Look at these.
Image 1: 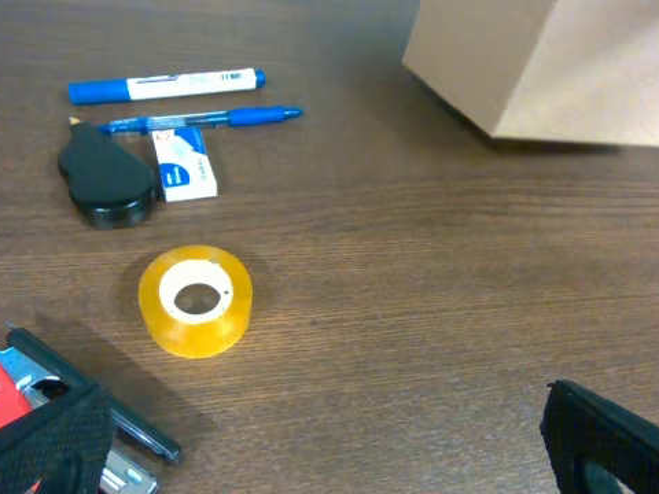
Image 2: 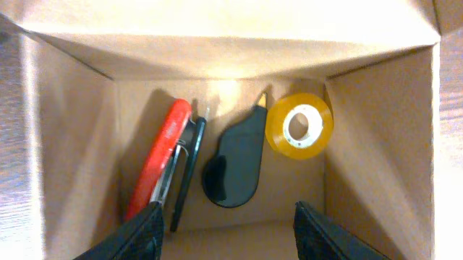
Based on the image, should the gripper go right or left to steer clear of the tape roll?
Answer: Left
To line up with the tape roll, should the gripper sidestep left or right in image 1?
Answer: Left
